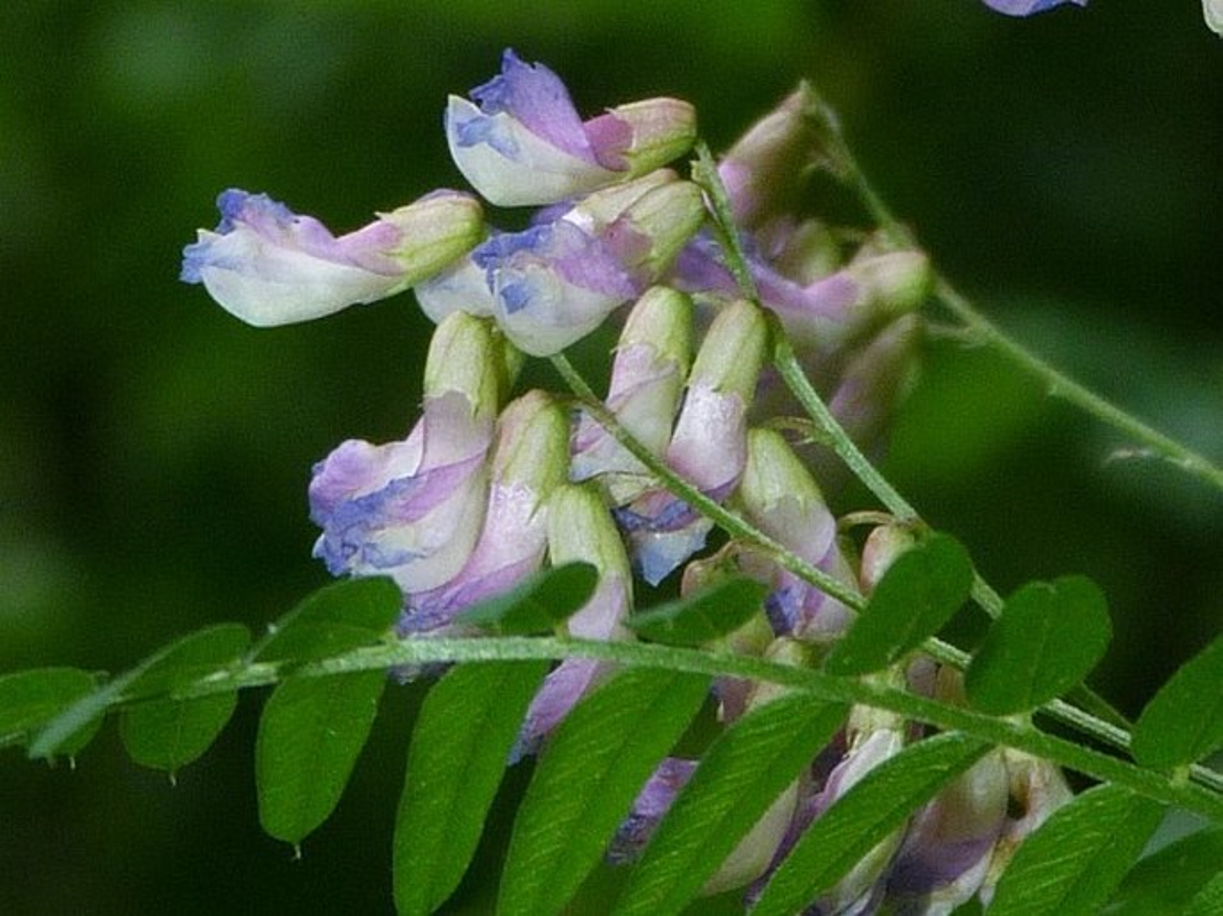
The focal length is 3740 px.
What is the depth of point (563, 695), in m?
0.166
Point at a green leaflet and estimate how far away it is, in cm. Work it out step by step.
Location: (143, 684)
Edges: (31, 747), (245, 627)
Span in pixels = √((245 - 31)² + (747 - 627)²) = 245 px
Physical span ≈ 1.0 cm
Depth = focal length × physical span / span in pixels = 3740 × 1.0 / 245 = 15.3 cm
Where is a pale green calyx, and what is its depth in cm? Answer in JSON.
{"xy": [466, 363], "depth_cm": 18.1}
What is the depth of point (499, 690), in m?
0.160
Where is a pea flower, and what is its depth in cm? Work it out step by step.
Location: (320, 261)
Edges: (181, 275), (481, 236)
Span in pixels = √((481 - 181)² + (275 - 236)²) = 303 px
Physical span ≈ 1.5 cm
Depth = focal length × physical span / span in pixels = 3740 × 1.5 / 303 = 18.5 cm
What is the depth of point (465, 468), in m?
0.181
